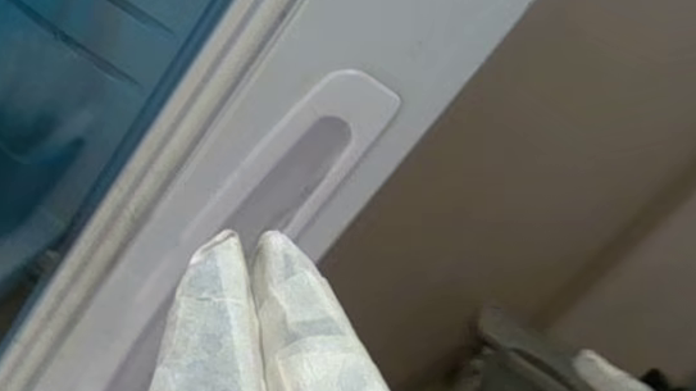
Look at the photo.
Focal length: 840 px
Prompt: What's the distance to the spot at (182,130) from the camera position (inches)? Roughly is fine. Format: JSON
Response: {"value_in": 9}

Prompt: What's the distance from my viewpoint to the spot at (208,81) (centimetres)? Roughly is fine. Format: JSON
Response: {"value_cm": 22}

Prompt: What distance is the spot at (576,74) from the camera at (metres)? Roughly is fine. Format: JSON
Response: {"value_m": 1.75}

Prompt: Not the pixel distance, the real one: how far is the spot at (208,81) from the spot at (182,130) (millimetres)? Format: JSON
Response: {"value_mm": 14}

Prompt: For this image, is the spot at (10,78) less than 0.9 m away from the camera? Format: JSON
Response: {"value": true}

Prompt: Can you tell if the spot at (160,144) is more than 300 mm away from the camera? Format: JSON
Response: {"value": false}

